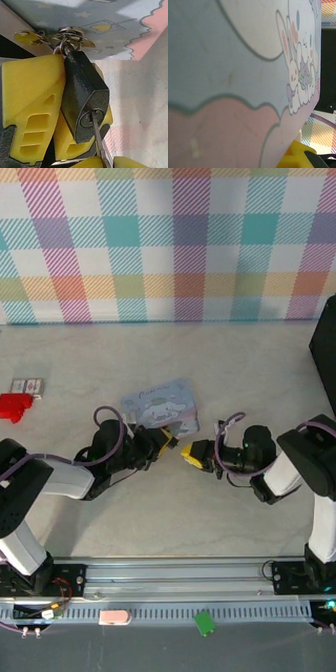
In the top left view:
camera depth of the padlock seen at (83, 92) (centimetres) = 9.8
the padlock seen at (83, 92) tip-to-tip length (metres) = 0.038
